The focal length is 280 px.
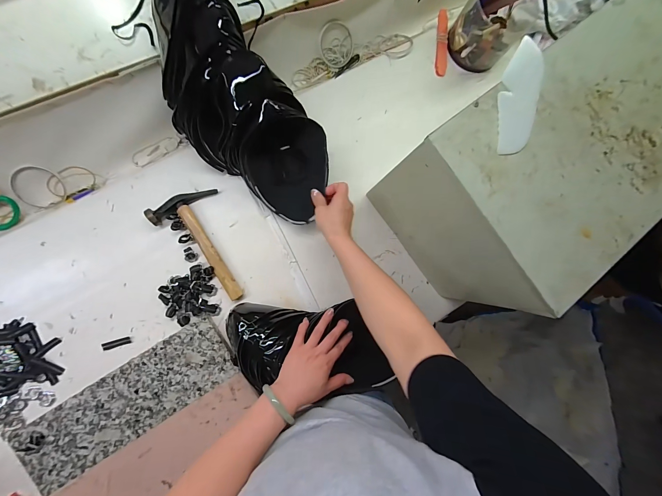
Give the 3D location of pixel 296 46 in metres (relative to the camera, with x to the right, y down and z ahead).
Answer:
(-0.075, -0.440, 0.614)

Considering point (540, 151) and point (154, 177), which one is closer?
point (540, 151)

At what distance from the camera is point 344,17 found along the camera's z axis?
61.1 cm

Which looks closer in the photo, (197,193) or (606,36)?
(606,36)

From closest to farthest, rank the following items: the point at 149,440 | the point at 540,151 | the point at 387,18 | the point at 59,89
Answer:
the point at 540,151, the point at 59,89, the point at 149,440, the point at 387,18

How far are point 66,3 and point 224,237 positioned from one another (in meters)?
0.468

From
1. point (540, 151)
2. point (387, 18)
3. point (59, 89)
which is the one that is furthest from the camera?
point (387, 18)

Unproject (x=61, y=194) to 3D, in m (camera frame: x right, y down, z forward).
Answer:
(-0.550, -0.109, 0.574)

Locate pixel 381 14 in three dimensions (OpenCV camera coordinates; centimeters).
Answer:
(11.5, -53.5, 64.3)

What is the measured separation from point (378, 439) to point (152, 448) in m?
0.472

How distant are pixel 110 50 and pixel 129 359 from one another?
22.15 inches

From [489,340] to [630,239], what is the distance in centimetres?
122.1

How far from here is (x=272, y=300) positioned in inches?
22.96

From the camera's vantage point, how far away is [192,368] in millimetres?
540

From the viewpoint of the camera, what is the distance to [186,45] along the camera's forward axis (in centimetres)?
45.1

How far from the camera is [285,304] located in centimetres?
58.4

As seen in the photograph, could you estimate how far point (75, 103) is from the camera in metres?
0.504

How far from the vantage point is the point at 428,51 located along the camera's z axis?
0.686 meters

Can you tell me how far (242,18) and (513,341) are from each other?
1678mm

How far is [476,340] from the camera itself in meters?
1.438

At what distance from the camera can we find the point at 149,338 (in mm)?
555

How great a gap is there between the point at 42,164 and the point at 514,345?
185.0 centimetres
